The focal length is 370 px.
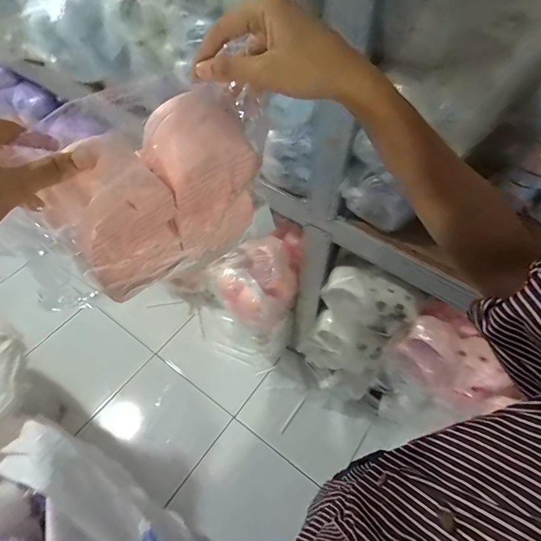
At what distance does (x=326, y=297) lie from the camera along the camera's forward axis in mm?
1013

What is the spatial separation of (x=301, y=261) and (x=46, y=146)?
33.88 inches

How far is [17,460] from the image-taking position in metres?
0.75

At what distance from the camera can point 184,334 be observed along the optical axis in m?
1.49

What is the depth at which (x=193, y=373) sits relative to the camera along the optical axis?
1.42 m

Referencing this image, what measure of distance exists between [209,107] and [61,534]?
829 millimetres

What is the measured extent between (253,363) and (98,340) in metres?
0.60

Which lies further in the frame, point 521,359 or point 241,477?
point 241,477

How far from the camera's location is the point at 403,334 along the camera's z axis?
0.88 meters

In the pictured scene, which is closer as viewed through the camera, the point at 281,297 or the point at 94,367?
the point at 281,297

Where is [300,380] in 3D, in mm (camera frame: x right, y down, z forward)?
(110, 398, 1348)

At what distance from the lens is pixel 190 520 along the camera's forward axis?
1.12m

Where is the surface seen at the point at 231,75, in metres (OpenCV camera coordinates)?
(-0.028, -0.138, 0.263)

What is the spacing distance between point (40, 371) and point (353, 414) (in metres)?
1.12

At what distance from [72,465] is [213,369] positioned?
2.288 ft

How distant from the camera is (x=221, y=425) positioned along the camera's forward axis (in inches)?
50.17

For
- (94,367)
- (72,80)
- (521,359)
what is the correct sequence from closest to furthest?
(521,359) → (72,80) → (94,367)

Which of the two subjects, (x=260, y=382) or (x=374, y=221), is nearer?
(x=374, y=221)

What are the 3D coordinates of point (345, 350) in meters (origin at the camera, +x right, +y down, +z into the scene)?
(0.207, 0.222, 1.031)

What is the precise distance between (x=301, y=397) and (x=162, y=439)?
0.49 meters

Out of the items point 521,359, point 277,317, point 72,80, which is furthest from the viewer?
point 277,317

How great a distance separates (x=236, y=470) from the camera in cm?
120.8

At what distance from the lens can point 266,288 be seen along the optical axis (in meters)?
1.04
